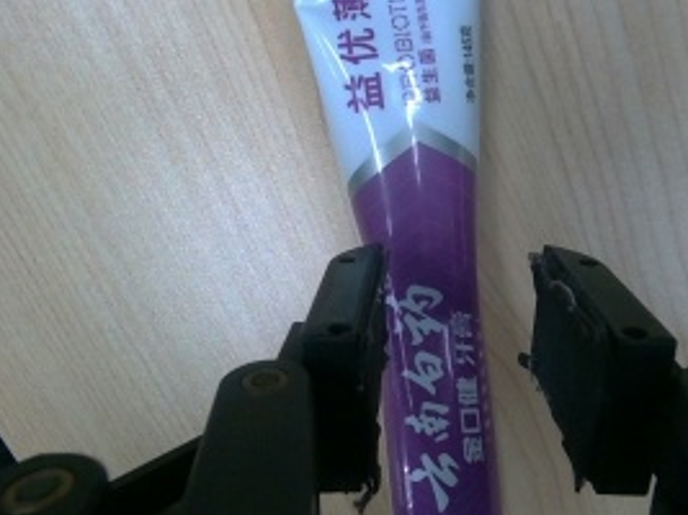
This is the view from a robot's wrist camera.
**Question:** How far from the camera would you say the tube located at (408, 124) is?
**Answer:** 0.118 m

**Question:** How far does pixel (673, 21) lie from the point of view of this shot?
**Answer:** 0.129 m

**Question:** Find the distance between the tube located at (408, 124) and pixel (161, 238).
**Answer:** 0.072 m

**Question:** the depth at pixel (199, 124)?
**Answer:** 0.144 m

